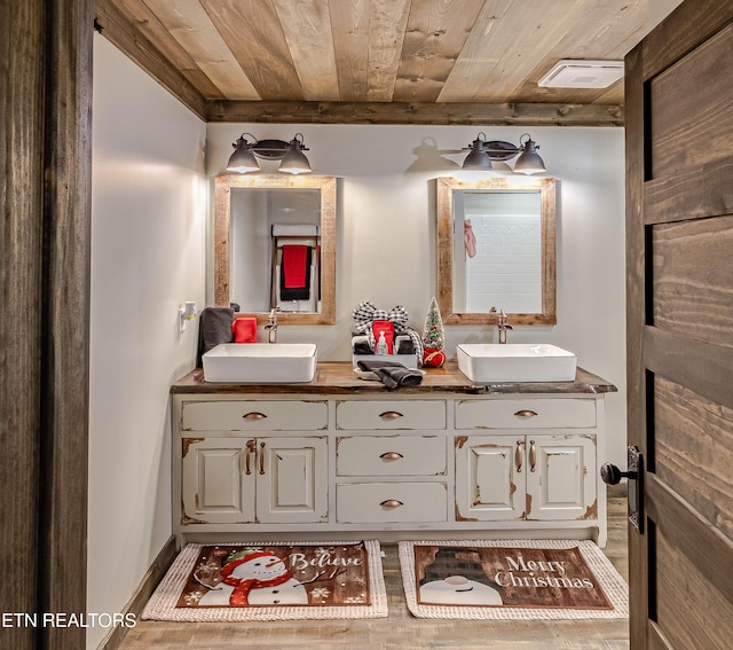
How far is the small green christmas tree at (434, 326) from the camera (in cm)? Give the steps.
Edge pixels: (433, 297), (433, 348)
True size ~ 29.9 cm
Size in the image = 348 - 297 = 51 px
Focal length ~ 560 px
Depth = focal length * true size / size in the image = 560 * 29.9 / 51 = 328.3 cm
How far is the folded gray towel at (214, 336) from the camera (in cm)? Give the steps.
Edge pixels: (204, 308), (201, 366)
True size ~ 33.2 cm
Size in the image = sqrt((204 - 201)**2 + (366 - 308)**2) = 58 px
Depth = focal length * true size / size in the image = 560 * 33.2 / 58 = 320.6 cm
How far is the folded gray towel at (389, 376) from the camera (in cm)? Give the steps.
Edge pixels: (356, 362), (421, 383)
True size ~ 33.3 cm
Size in the image = sqrt((421 - 356)**2 + (383 - 362)**2) = 68 px
Depth = focal length * true size / size in the image = 560 * 33.3 / 68 = 274.2 cm
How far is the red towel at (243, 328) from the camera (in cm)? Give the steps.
Edge pixels: (244, 316), (244, 343)
True size ~ 15.6 cm
Size in the image = 343 - 316 = 27 px
Depth = focal length * true size / size in the image = 560 * 15.6 / 27 = 323.6 cm
